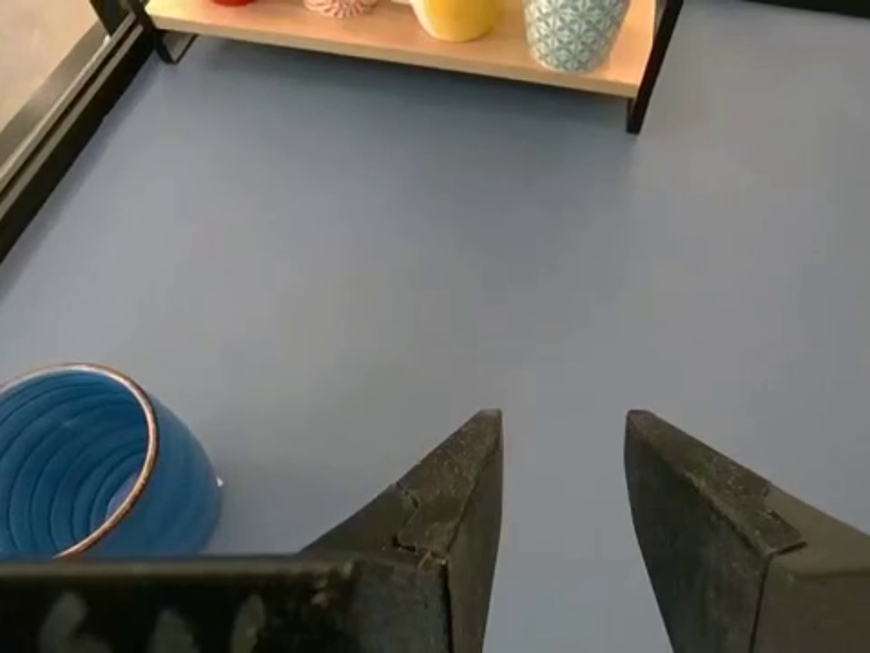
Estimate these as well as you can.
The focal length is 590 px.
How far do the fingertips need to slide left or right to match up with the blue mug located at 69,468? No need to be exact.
Left 23 cm
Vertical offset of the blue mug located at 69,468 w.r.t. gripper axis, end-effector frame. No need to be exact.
Down 10 cm
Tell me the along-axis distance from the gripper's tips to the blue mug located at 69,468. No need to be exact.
15 cm
